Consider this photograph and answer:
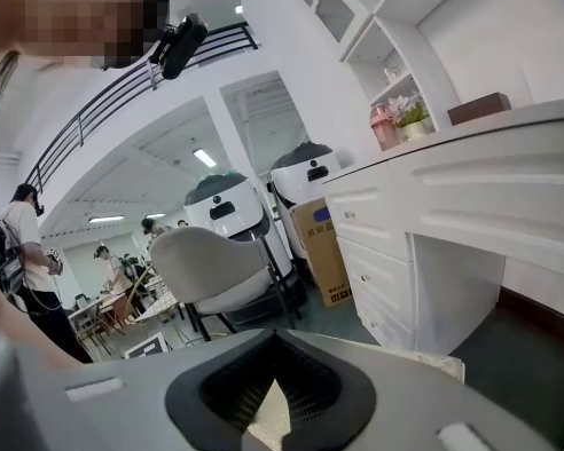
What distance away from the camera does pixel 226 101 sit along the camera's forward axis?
2.27 m

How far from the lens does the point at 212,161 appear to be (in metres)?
4.00

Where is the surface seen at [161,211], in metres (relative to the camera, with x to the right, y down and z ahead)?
(-3.315, -0.446, 4.184)

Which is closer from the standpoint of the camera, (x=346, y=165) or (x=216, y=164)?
(x=346, y=165)

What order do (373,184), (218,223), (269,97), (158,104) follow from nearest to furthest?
(373,184) < (218,223) < (158,104) < (269,97)

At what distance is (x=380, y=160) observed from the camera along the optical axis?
31.5 centimetres

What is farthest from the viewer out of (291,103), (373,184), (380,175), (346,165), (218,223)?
(291,103)

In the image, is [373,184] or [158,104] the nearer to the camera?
[373,184]

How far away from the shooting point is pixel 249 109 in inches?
108.16

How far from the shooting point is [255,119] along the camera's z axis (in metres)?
3.17

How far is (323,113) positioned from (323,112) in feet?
0.06

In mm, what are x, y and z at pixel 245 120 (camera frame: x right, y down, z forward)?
(-656, -1970, 2968)

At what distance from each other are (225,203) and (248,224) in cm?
20.8

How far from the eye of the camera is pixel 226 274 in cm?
57.5

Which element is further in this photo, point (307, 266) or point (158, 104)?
point (158, 104)

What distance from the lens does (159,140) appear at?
7.924ft

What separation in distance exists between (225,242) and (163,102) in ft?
7.79

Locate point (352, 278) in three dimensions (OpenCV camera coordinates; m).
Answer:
(0.303, 0.224, 0.691)

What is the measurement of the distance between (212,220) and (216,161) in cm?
383.0

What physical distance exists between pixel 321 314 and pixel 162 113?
2733 millimetres

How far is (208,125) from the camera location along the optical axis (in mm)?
2739

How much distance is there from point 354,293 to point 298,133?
4.52m

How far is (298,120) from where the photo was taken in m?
3.92
